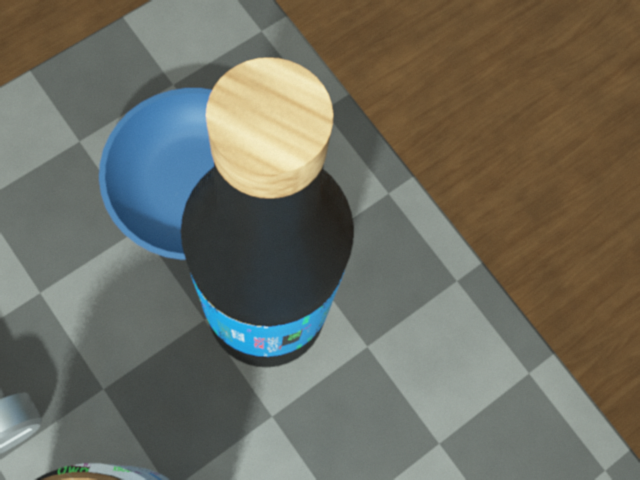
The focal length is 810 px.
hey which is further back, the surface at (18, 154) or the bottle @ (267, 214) The surface at (18, 154)
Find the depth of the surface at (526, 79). 1415 millimeters
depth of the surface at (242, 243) 243 millimeters
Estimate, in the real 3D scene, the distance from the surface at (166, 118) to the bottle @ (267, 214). 228 millimeters
